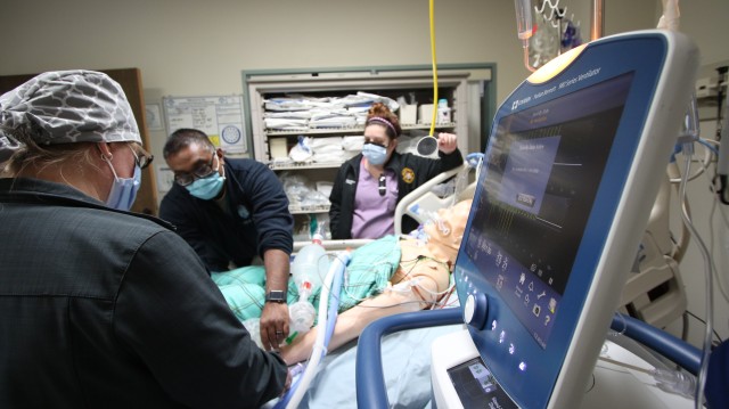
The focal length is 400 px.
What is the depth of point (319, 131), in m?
2.110
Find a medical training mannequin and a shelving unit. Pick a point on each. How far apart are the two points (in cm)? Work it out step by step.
Medical training mannequin: at (404, 281), depth ~ 115.0 cm
Shelving unit: at (377, 82), depth ~ 204.2 cm
Gap across the image ~ 84.4 cm
Depth gap = 204.2 - 115.0 = 89.2 cm
Total distance = sqrt(gap across the image**2 + depth gap**2) = sqrt(84.4**2 + 89.2**2) = 122.8 cm
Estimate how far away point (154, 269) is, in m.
0.662
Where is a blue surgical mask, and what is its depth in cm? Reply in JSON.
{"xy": [123, 189], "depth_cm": 86.5}
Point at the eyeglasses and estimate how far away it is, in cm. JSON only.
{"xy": [196, 173], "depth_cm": 135.9}
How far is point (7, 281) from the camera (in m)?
0.643
